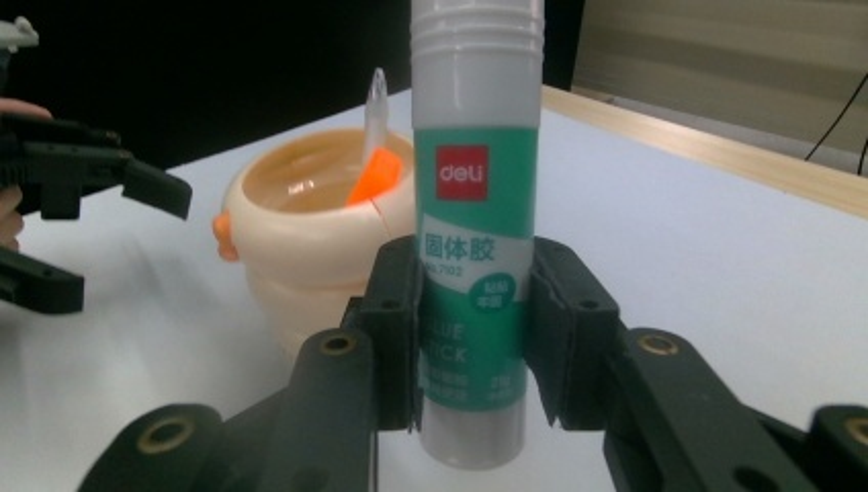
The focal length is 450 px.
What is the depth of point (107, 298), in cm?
29.4
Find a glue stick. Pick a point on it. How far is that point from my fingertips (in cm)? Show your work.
Where the fingertips would meet: at (468, 271), depth ≈ 11.2 cm
Glue stick: at (478, 35), depth ≈ 7.8 cm
Ahead = object depth - fingertip depth = 7.8 - 11.2 = -3.4 cm
Right of the fingertips ≈ -0.1 cm
Down from the fingertips ≈ -4.3 cm
Straight-line distance = √(ahead² + right² + down²) = √((-3.4)² + (-0.1)² + (-4.3)²) = 5.5 cm
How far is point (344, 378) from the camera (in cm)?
6.1
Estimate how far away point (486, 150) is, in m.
0.083
